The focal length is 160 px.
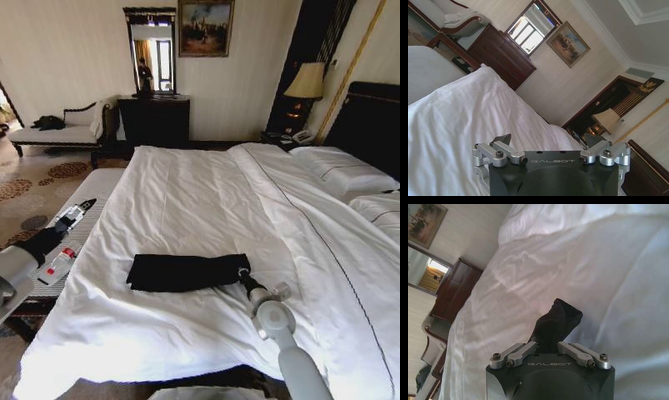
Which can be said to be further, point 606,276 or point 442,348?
point 442,348

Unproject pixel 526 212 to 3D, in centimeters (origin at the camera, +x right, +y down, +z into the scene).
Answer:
(-4.6, -42.5, 74.2)

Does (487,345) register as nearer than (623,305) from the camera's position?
No

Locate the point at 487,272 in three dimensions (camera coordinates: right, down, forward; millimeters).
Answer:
(-397, -247, 1282)

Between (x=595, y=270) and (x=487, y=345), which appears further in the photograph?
(x=487, y=345)

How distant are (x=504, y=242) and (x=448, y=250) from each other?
7.414ft

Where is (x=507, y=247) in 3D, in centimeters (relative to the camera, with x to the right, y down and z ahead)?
(-20.1, -37.5, 107.2)

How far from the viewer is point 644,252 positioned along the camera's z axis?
0.24m

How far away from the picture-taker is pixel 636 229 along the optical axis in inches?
10.47

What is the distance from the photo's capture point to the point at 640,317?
0.20 m

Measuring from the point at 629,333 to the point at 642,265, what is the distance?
104 mm

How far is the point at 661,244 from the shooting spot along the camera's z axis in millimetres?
225

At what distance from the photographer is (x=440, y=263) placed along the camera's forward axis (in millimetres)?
2992

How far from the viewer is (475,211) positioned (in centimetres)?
297.8

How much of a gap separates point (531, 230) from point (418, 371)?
4.16 metres

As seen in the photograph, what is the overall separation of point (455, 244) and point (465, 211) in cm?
63.5

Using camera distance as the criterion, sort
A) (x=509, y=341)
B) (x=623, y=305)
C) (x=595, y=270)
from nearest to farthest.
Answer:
(x=623, y=305), (x=595, y=270), (x=509, y=341)

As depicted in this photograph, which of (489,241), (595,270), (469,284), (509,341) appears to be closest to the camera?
(595,270)

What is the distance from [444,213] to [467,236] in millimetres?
500

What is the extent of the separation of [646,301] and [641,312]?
0.02 metres

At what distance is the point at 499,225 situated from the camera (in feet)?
10.41

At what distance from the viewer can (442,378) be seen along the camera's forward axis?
953 millimetres

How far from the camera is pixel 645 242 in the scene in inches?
9.59
